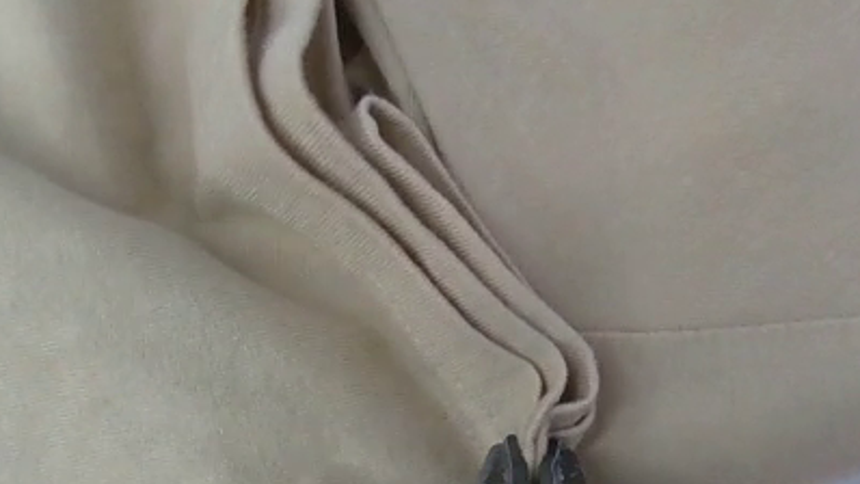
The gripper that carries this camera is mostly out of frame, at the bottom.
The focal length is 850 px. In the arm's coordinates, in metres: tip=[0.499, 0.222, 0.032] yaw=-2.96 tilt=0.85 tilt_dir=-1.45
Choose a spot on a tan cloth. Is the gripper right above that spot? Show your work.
Tan cloth: pixel (845, 137)
Going straight down, the gripper lands at: (535, 476)
Gap right in the picture ≈ 0.057 m
Gap up in the picture ≈ 0.062 m
Picture right, in the arm's axes = (cos(yaw), sin(yaw)) = (cos(-2.96), sin(-2.96)) = (-0.984, -0.181)
Picture up, in the arm's axes = (-sin(yaw), cos(yaw)) = (0.181, -0.984)
Move = gap right * picture right + gap up * picture up = 0.057 * (-0.984, -0.181) + 0.062 * (0.181, -0.984) = (-0.045, -0.071) m
New position = tip + move = (0.499, 0.222) + (-0.045, -0.071) = (0.454, 0.151) m
Distance to move = sqrt((-0.045)^2 + (-0.071)^2) = 0.084 m
Lined up (within 0.02 m)? 0.084 >= 0.02, so no
